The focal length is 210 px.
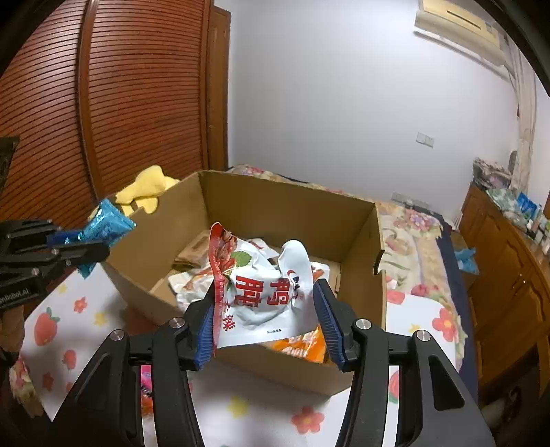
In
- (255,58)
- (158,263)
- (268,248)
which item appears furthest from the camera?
(255,58)

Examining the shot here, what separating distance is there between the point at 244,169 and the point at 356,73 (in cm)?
128.6

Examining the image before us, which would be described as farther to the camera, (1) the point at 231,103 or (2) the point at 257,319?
(1) the point at 231,103

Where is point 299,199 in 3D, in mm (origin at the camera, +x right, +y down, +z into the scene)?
(46, -43, 317)

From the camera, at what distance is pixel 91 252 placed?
10.9 cm

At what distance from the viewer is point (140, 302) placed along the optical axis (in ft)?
0.620

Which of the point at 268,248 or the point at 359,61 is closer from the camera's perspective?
the point at 268,248

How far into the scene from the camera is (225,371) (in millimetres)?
198

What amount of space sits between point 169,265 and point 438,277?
0.954 m

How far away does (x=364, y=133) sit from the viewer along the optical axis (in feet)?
5.217

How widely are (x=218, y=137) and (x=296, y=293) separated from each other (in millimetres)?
2198

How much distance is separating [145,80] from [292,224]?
91.4 centimetres

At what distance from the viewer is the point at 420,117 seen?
1.256 meters

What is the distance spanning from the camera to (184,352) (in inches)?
2.46

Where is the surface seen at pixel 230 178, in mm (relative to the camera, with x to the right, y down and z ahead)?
(-66, -82, 343)

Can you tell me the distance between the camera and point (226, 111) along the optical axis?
6.439 ft

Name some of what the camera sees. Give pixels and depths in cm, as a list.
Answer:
- white snack bag (264, 295): 10.2 cm

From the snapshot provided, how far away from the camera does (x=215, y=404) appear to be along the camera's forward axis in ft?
0.537
